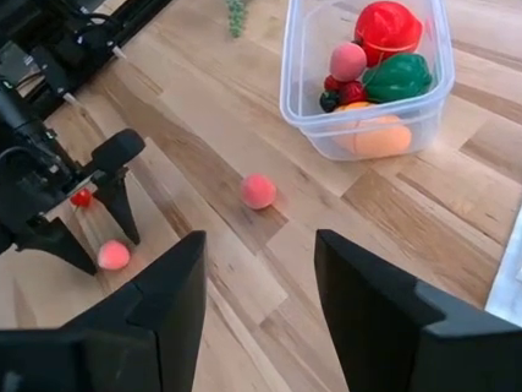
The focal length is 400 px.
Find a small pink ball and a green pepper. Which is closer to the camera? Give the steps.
Small pink ball: at (258, 189), depth ≈ 36.3 cm
Green pepper: at (399, 80), depth ≈ 32.4 cm
Depths: 32.4 < 36.3
Closer to the camera: green pepper
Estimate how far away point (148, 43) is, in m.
0.629
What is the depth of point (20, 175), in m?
0.331
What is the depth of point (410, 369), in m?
0.061
